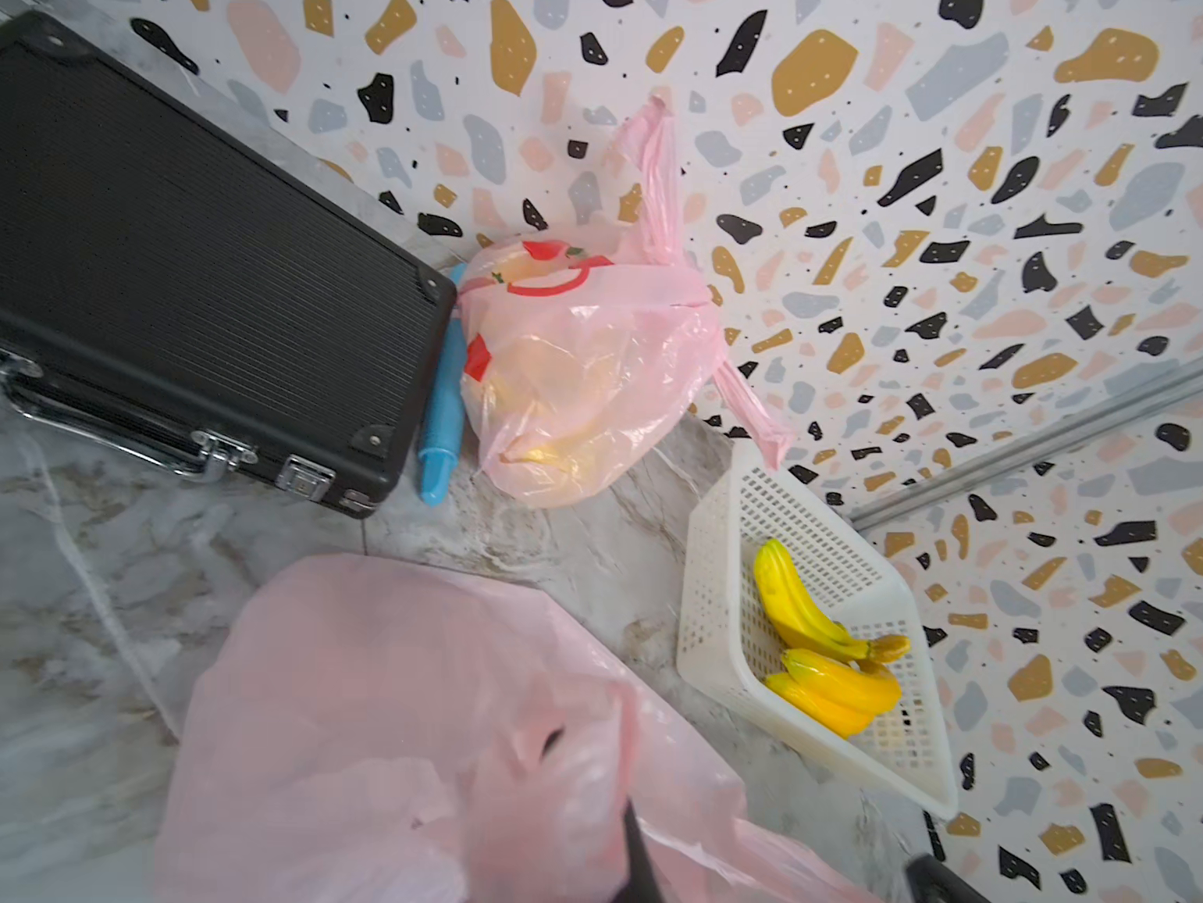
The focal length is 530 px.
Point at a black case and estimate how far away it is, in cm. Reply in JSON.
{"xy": [167, 298], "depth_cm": 29.8}
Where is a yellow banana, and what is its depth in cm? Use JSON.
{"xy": [865, 689], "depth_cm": 51.7}
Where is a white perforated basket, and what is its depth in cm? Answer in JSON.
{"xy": [756, 507], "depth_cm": 61.7}
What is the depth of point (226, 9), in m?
0.42
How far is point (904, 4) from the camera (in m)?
0.40
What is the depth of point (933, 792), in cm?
54.0
